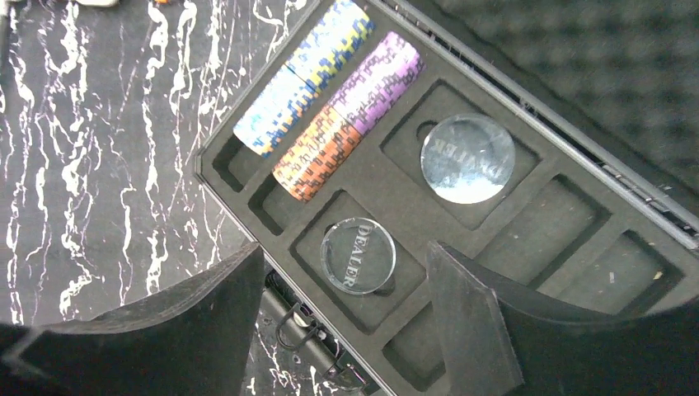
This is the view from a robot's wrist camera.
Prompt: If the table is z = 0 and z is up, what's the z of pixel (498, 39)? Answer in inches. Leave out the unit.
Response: 2.1

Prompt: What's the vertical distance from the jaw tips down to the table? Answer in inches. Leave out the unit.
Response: 6.6

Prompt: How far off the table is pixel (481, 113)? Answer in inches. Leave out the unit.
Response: 1.7

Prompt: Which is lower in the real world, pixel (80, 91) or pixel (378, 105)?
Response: pixel (80, 91)

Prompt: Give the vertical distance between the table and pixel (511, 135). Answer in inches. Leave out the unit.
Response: 1.9

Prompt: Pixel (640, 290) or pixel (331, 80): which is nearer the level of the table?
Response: pixel (640, 290)

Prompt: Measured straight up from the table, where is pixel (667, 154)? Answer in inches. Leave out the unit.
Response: 2.2

